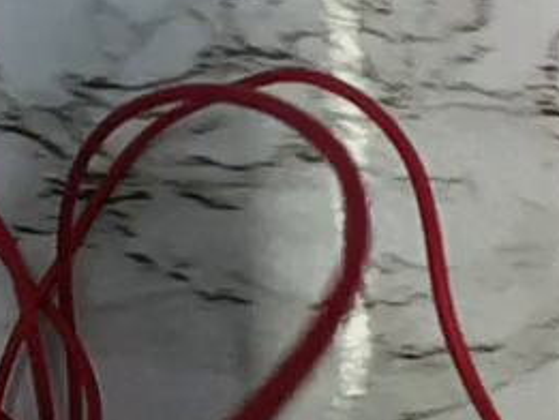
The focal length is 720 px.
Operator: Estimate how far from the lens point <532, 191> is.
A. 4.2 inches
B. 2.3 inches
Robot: A. 4.2 inches
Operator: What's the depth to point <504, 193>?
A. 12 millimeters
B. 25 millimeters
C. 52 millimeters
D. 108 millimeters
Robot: D. 108 millimeters
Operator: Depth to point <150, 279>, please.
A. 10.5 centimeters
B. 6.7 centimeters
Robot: A. 10.5 centimeters
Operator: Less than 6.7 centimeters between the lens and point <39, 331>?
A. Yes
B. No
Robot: B. No
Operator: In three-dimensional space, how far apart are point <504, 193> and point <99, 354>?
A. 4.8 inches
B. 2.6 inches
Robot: B. 2.6 inches
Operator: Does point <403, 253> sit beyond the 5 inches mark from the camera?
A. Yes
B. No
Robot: B. No
